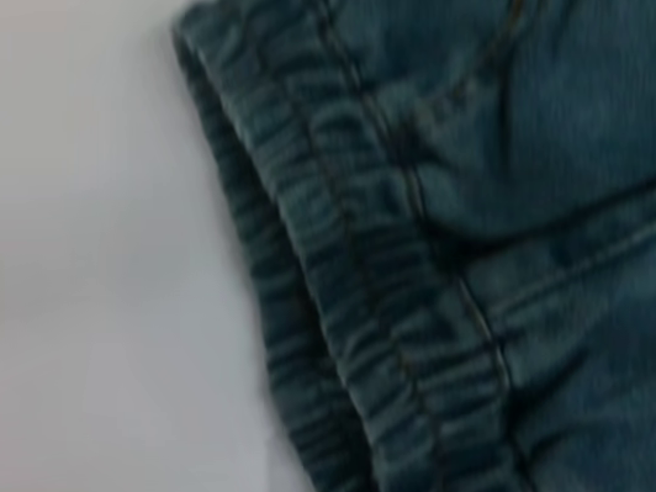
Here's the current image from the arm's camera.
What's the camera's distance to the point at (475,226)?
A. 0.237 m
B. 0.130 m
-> A
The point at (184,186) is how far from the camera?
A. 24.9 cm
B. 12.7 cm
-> A
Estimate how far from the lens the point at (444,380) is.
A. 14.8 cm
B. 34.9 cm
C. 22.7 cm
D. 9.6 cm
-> C
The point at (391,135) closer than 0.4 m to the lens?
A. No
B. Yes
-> B
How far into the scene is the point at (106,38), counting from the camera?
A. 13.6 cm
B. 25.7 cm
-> B
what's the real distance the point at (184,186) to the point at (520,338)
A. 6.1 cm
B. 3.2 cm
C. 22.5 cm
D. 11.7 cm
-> D
